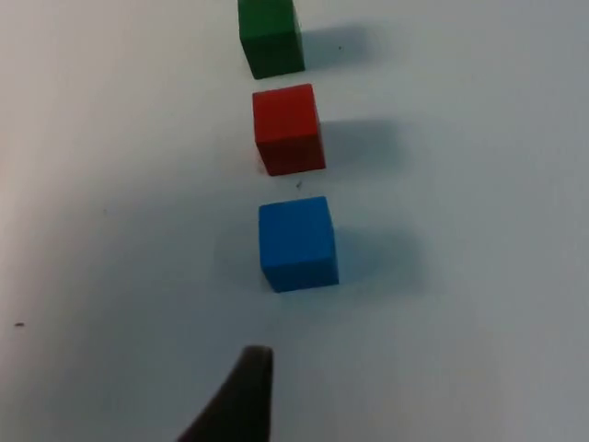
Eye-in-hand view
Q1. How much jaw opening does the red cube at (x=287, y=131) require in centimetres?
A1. 4.8 centimetres.

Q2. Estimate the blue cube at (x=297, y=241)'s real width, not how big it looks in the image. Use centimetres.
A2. 5.1 centimetres.

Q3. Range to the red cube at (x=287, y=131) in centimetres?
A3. 41.9 centimetres.

